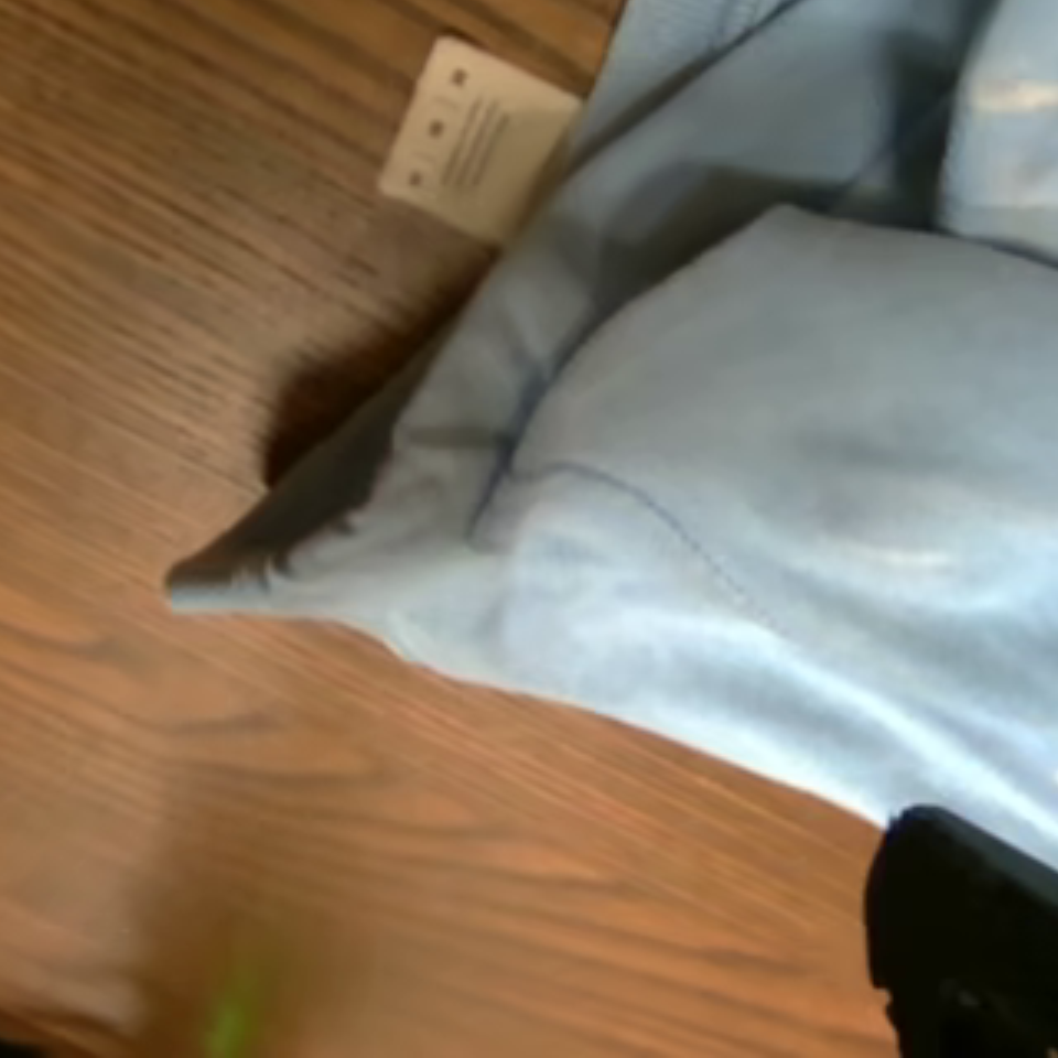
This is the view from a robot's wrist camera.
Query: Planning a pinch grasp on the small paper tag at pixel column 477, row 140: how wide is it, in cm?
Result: 2.3 centimetres
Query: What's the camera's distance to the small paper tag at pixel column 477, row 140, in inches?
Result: 6.5 inches
